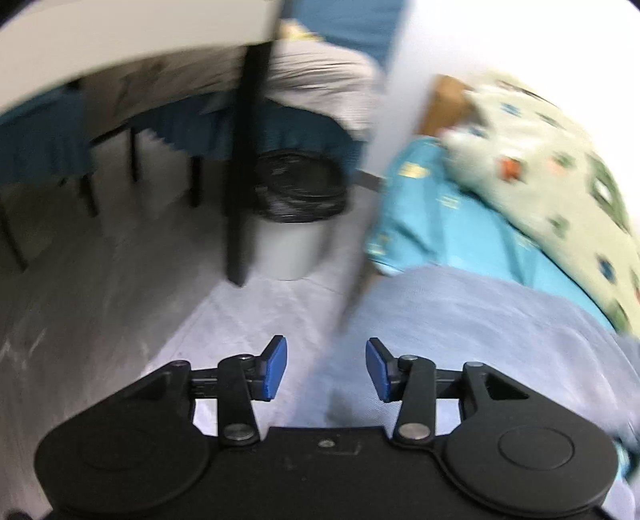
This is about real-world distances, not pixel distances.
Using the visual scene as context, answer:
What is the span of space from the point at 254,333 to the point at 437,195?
46.8 centimetres

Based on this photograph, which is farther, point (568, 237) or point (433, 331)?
point (568, 237)

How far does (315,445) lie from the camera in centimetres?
5.7

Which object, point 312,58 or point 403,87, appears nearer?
point 312,58

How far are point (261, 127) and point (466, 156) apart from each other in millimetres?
341

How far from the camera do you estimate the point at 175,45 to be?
0.19 meters

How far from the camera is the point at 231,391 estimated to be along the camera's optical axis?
0.256 feet

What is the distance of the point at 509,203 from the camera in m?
0.43

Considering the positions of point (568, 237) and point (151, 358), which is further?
point (151, 358)

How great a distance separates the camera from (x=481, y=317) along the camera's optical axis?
0.27 m

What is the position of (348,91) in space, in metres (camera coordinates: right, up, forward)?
(0.042, 0.370, 0.526)

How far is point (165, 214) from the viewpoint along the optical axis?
0.80m

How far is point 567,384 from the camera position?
23.8 cm

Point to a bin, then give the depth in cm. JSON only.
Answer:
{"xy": [296, 224], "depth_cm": 61.1}

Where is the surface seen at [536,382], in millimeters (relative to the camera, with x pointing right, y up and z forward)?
(211, -110, 231)

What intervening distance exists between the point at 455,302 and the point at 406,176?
335mm

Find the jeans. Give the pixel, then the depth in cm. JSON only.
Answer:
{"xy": [480, 332], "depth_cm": 25.2}

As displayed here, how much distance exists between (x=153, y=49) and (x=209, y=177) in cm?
83.0

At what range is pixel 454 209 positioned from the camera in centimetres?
42.2
